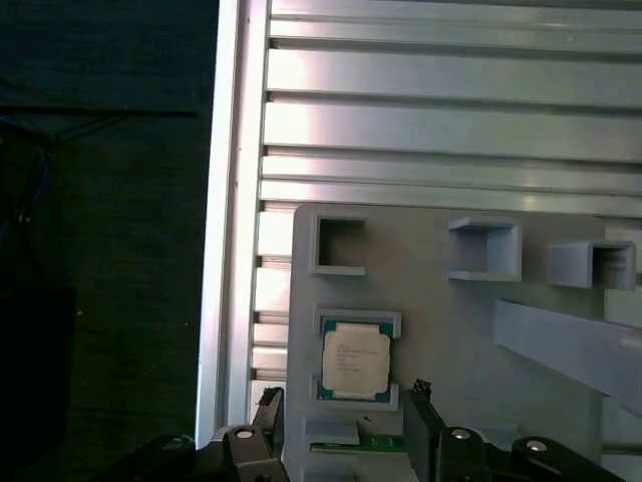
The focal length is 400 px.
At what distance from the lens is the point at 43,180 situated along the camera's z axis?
1.102m

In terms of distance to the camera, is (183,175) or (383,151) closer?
(383,151)

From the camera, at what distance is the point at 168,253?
1127 millimetres

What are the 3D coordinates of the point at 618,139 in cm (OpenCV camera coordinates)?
(21.5, -7.7, 28.2)

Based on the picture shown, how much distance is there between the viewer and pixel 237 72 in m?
0.290

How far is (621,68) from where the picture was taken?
0.931 ft

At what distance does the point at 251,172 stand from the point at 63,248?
3.597ft

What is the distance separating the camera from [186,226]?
1.128 metres

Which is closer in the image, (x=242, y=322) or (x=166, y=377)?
(x=242, y=322)

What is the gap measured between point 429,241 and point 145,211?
3.403ft

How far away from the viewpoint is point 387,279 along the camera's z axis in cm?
27.6

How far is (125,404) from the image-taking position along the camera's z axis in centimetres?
111.2

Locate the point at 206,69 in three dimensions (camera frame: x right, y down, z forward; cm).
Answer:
(-32.8, -51.0, 114.2)

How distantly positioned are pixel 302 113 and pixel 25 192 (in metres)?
1.101

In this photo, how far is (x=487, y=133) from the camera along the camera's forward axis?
0.284 meters

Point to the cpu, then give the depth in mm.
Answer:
(353, 363), 258 mm

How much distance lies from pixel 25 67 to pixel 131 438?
3.696 ft
